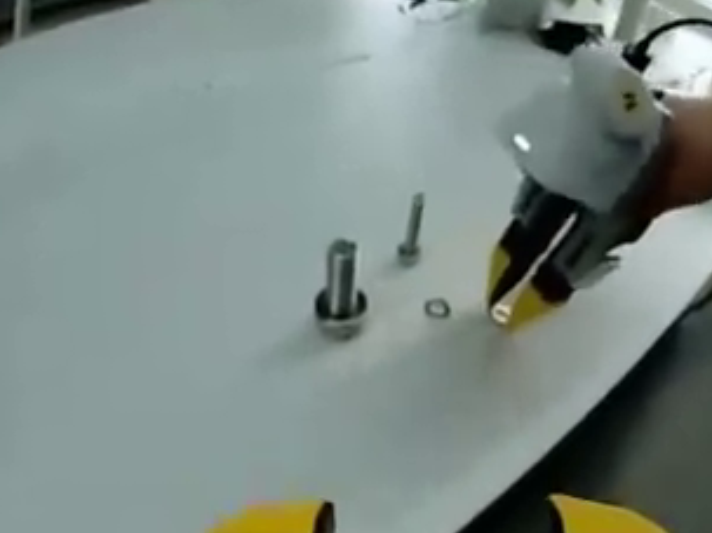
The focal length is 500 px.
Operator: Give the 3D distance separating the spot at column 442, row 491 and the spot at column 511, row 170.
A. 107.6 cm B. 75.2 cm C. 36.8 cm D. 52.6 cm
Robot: C. 36.8 cm
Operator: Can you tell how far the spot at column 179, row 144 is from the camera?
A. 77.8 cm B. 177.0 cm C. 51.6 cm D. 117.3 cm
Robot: C. 51.6 cm
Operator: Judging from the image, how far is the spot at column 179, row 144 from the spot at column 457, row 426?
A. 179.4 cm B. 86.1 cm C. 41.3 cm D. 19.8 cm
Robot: C. 41.3 cm
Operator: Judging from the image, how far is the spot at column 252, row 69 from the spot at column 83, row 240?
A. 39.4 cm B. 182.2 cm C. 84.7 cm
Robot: A. 39.4 cm
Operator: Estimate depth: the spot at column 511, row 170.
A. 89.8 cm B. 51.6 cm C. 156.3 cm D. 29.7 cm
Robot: B. 51.6 cm
